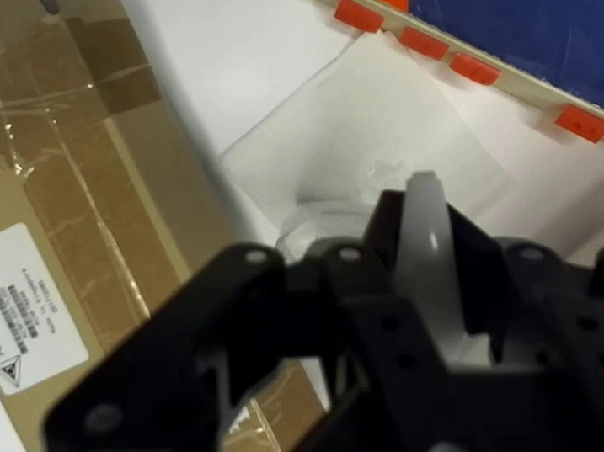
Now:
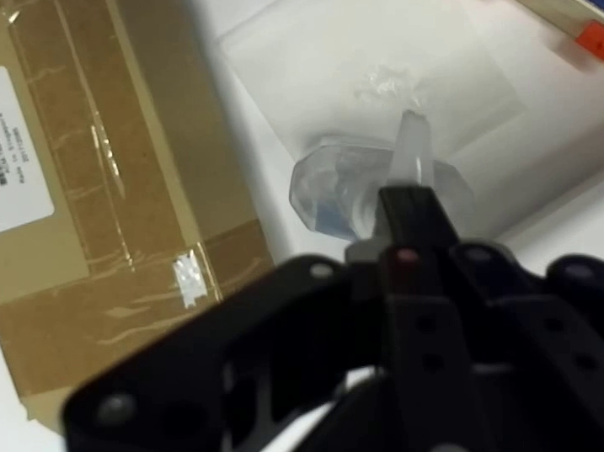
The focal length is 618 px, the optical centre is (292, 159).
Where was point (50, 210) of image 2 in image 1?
[84, 356]
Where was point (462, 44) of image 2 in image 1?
[450, 132]
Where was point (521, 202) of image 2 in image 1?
hidden
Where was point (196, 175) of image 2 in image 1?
hidden
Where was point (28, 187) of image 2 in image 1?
[59, 336]
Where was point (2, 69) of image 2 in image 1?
[21, 225]
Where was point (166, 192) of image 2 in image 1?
hidden
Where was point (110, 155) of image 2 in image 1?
[139, 296]
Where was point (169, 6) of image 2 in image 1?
[174, 139]
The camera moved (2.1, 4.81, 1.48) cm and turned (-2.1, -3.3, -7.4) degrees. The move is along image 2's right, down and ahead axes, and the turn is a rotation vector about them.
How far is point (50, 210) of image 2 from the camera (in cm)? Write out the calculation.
Same point in image 1: (84, 356)
Lens distortion: small
Without the rotation = (84, 356) rotated by (2.1, 3.3, 7.4) degrees = (103, 303)
Parallax in y = 303 − 210 = 93 px
Pixels from centre = 303 − 159 = 144 px
Depth = (focal length × move down − pixels from centre × move ahead) ÷ parallax = (618 × 4.81 − 144 × 1.48) ÷ 93 = (2972.58 − 213.12) ÷ 93 = 2759.46 ÷ 93 = 29.7 cm
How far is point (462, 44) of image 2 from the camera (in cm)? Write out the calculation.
Same point in image 1: (450, 132)
Lens distortion: small
Without the rotation = (450, 132) rotated by (2.1, 3.3, 7.4) degrees = (492, 132)
Parallax in y = 132 − 44 = 88 px
Pixels from centre = 132 − 159 = -27 px
Depth = (focal length × move down − pixels from centre × move ahead) ÷ parallax = (618 × 4.81 − (-27) × 1.48) ÷ 88 = (2972.58 − (-39.96)) ÷ 88 = 3012.54 ÷ 88 = 34.2 cm
